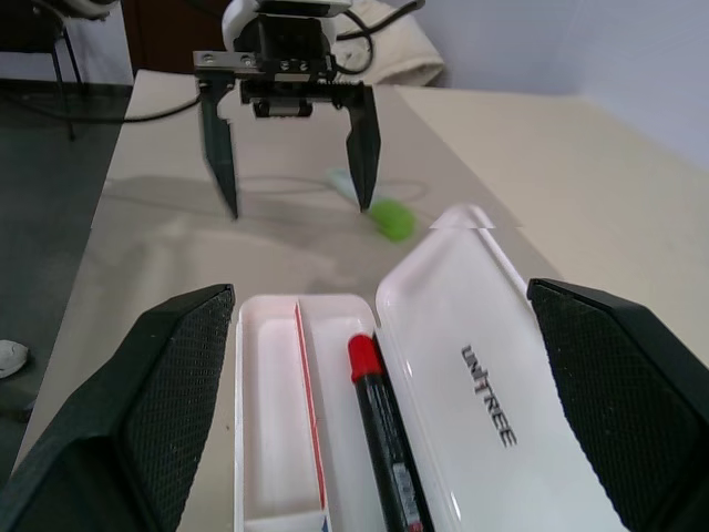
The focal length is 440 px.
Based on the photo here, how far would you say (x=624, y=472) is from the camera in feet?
0.227

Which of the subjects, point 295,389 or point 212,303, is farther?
point 295,389

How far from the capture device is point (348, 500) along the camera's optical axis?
0.214 meters

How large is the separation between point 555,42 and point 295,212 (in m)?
0.732

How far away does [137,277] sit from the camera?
302 millimetres

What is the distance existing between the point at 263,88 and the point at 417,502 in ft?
0.757

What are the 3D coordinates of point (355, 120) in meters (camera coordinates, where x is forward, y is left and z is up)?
(0.252, -0.003, 0.084)

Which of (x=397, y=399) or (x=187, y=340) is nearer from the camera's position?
(x=187, y=340)

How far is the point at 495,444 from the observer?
18.7 centimetres

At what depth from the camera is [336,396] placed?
25.9cm

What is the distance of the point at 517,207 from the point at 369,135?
0.925ft

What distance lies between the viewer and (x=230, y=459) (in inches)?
8.55

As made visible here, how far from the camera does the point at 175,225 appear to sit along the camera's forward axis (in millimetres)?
351

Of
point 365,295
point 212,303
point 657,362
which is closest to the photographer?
point 657,362

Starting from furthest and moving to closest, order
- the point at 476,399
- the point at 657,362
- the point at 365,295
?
1. the point at 365,295
2. the point at 476,399
3. the point at 657,362

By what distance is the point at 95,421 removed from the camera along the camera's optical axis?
2.20 inches

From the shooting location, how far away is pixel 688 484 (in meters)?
0.060

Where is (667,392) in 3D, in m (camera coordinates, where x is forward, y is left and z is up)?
(0.060, -0.044, -0.018)

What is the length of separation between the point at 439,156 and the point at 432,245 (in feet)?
1.038

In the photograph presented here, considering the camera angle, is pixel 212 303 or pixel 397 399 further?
pixel 397 399

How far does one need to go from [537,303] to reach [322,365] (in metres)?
0.189

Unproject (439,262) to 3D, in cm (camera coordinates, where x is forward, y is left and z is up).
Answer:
(24.7, -5.1, 0.2)

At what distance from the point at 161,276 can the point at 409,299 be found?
17.4 centimetres
